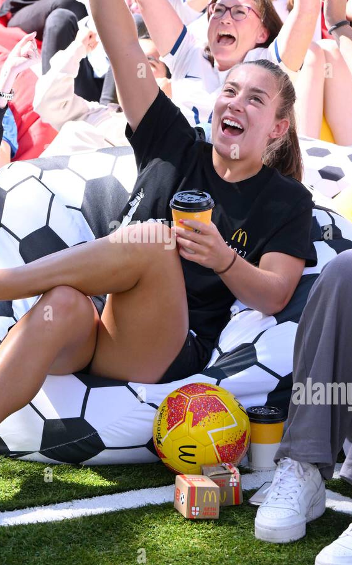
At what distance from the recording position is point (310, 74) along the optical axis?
458cm

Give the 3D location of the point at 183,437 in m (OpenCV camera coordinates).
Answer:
(0.02, 0.41, 2.72)

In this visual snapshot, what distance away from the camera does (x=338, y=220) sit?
11.1 feet

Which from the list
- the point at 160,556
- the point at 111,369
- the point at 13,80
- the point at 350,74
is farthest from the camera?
the point at 350,74

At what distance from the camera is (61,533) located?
2.46 metres

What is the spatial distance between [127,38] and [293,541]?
1539mm

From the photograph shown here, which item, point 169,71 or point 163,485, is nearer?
point 163,485

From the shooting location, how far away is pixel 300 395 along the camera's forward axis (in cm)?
250

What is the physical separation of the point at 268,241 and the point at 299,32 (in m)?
1.45

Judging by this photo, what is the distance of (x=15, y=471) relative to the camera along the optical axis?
9.27ft

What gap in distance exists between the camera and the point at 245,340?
3061mm

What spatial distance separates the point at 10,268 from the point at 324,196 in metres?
1.54

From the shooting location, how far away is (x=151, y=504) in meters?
2.66

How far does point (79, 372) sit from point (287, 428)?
0.67 metres

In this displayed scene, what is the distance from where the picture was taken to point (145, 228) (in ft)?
8.91

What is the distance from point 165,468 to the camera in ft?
9.58

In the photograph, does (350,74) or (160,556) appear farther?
(350,74)

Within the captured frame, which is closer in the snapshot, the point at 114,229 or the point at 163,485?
the point at 163,485

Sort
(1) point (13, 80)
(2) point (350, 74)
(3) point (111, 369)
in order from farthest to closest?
(2) point (350, 74), (1) point (13, 80), (3) point (111, 369)

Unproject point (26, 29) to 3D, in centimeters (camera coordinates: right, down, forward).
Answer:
(-93, -157, 625)

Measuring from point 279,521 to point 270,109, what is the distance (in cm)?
127

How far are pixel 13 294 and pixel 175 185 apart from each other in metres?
0.68

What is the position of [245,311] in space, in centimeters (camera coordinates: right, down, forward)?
(21, 9, 311)
